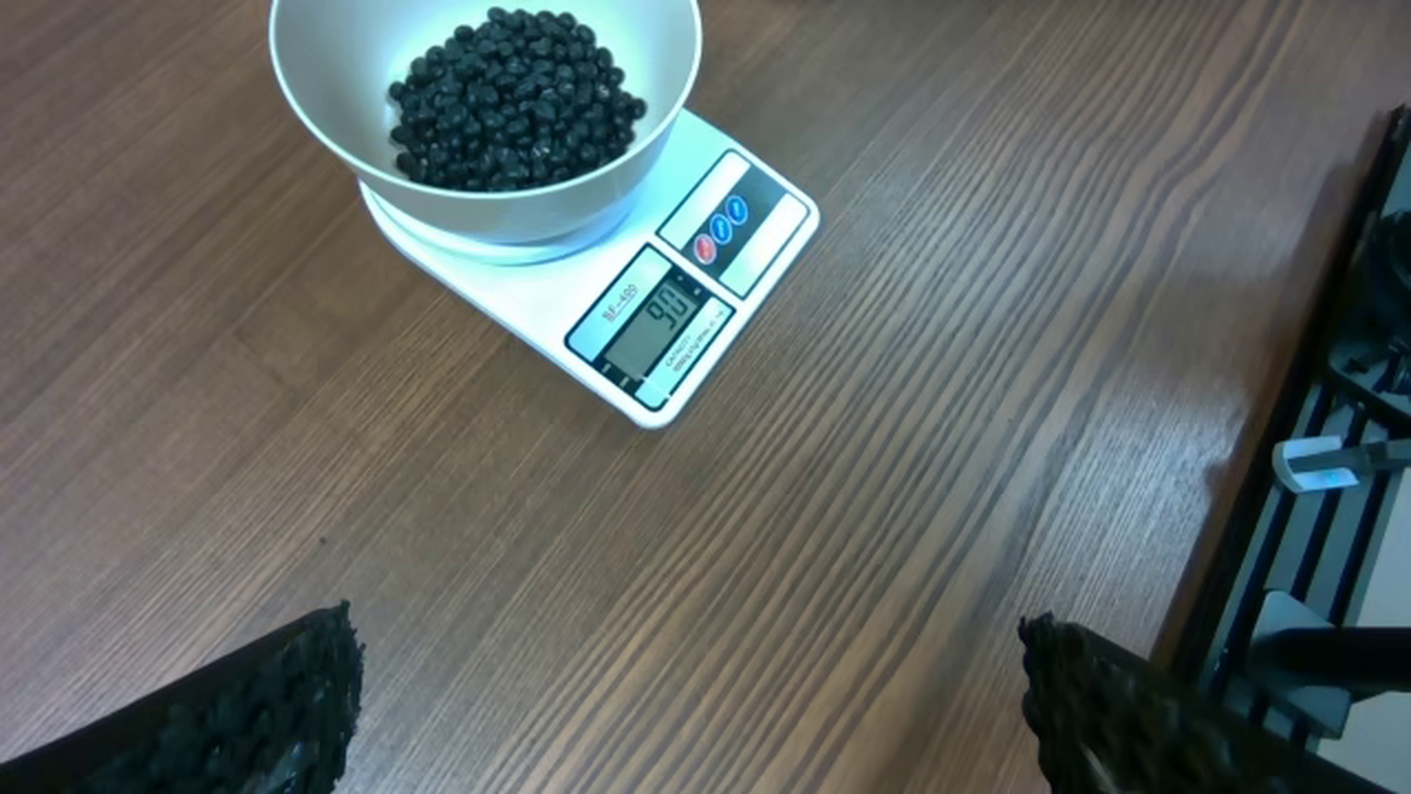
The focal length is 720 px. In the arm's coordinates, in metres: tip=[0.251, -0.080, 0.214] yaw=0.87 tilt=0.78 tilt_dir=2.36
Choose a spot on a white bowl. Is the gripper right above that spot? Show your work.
White bowl: pixel (345, 43)
Where the gripper would land: (658, 639)
Error right in the picture ≈ -0.145 m
Error up in the picture ≈ 0.243 m
Picture right, in the arm's axes = (cos(yaw), sin(yaw)) = (cos(0.87), sin(0.87)) = (0.645, 0.764)
Picture up, in the arm's axes = (-sin(yaw), cos(yaw)) = (-0.764, 0.645)
Move = error right × picture right + error up × picture up = -0.145 × (0.645, 0.764) + 0.243 × (-0.764, 0.645) = (-0.279, 0.046) m
Goal = tip + move = (0.251, -0.080) + (-0.279, 0.046) = (-0.028, -0.034) m
Distance to move = √((-0.279)² + 0.046²) = 0.283 m
Lined up (within 0.02 m)? 0.283 ≥ 0.02, so no
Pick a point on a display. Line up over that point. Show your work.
Display: pixel (669, 309)
Where the gripper would land: (658, 639)
Error right in the picture ≈ 0.000 m
Error up in the picture ≈ 0.150 m
Picture right, in the arm's axes = (cos(yaw), sin(yaw)) = (cos(0.87), sin(0.87)) = (0.645, 0.764)
Picture up, in the arm's axes = (-sin(yaw), cos(yaw)) = (-0.764, 0.645)
Move = error right × picture right + error up × picture up = 0.000 × (0.645, 0.764) + 0.150 × (-0.764, 0.645) = (-0.115, 0.097) m
Goal = tip + move = (0.251, -0.080) + (-0.115, 0.097) = (0.136, 0.017) m
Distance to move = √((-0.115)² + 0.097²) = 0.150 m
Lined up before the move (within 0.02 m)? 0.150 ≥ 0.02, so no
